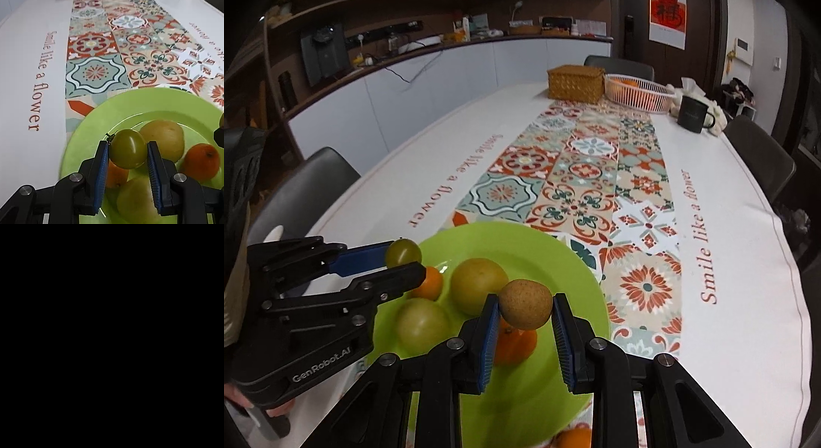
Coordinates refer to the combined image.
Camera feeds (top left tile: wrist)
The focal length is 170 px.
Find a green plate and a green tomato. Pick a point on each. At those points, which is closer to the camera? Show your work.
Green plate: pixel (99, 120), depth ≈ 19.0 cm
Green tomato: pixel (128, 149), depth ≈ 10.4 cm
Depths: 10.4 < 19.0
Closer: green tomato
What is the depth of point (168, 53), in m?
0.314
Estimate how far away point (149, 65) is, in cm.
28.6
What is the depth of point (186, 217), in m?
0.052
